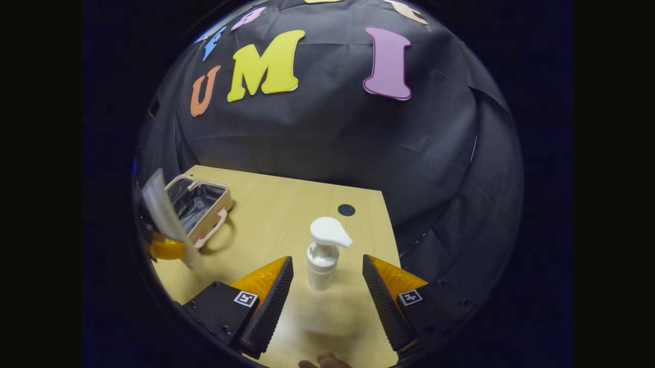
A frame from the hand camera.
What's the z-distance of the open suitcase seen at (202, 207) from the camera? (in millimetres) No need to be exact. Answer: 404 millimeters
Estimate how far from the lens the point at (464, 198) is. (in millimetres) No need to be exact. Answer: 544 millimeters
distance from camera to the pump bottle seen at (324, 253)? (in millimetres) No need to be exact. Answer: 189 millimeters
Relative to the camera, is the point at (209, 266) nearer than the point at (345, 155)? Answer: Yes
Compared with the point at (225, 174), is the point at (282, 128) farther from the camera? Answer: No
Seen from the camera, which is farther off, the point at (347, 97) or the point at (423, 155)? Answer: The point at (423, 155)
